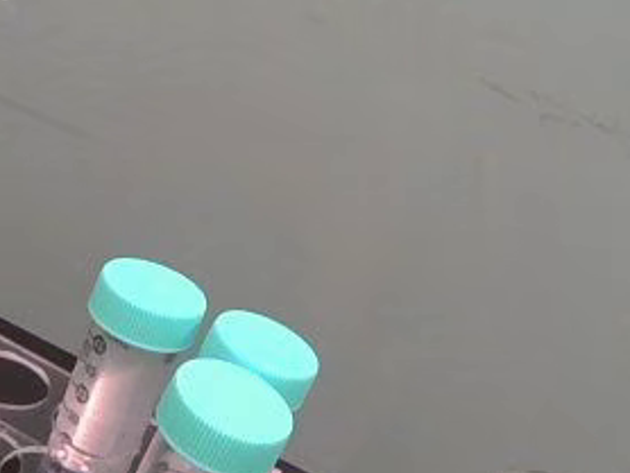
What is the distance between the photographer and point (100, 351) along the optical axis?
256 millimetres

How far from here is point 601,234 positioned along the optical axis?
0.721m

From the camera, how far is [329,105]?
0.730 metres

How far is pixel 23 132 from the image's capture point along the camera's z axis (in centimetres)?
78.1

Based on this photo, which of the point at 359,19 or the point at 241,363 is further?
the point at 359,19

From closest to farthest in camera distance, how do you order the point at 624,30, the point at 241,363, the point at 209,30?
the point at 241,363
the point at 624,30
the point at 209,30

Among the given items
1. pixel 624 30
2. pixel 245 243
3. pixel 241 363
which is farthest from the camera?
pixel 245 243

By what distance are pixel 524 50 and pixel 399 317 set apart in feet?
0.775

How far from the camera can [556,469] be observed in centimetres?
78.9

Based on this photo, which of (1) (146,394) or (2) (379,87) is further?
(2) (379,87)

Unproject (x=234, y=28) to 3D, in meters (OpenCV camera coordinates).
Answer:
(-0.066, -0.168, 0.725)

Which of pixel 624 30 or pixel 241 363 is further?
pixel 624 30

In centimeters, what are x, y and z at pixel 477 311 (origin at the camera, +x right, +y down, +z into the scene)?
(13.0, 6.2, 76.1)

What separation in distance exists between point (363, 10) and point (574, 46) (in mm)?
154

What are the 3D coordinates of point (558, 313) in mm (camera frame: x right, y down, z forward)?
(191, 62, 747)

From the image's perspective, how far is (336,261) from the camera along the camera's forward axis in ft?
2.529

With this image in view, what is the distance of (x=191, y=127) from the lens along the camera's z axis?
0.756m

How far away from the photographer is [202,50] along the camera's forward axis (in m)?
0.735

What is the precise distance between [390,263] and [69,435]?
0.514 meters

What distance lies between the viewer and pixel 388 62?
2.334ft

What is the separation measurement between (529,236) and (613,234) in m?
0.060

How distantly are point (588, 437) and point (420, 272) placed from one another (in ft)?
0.643

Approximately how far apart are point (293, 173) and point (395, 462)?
282 millimetres
